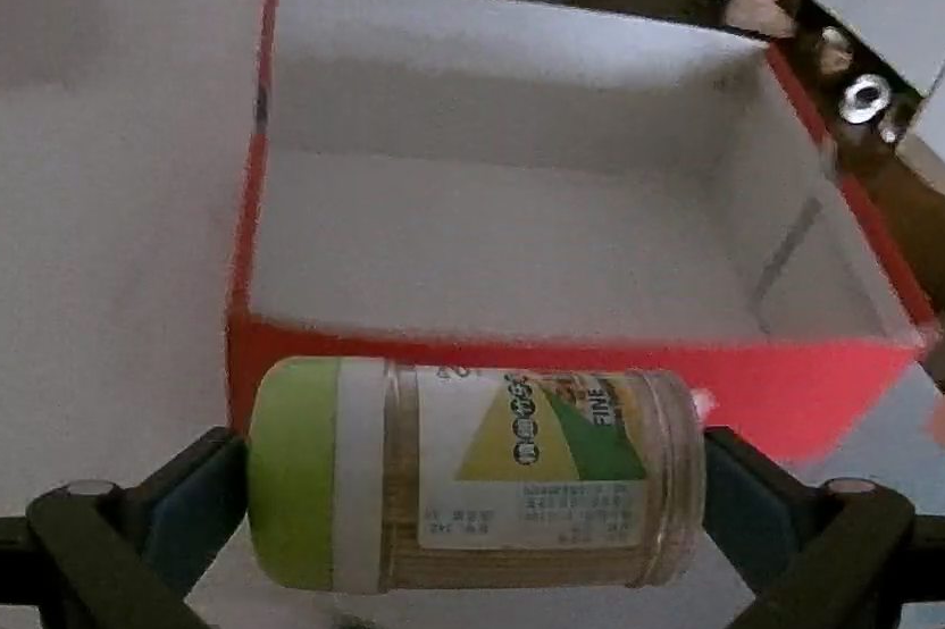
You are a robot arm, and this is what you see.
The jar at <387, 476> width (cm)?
approximately 3.3 centimeters

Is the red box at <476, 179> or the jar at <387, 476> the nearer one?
the jar

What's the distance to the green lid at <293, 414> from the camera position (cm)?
approximately 11.8 centimeters

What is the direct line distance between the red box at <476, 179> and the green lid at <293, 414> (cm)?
approximately 35.9 centimeters

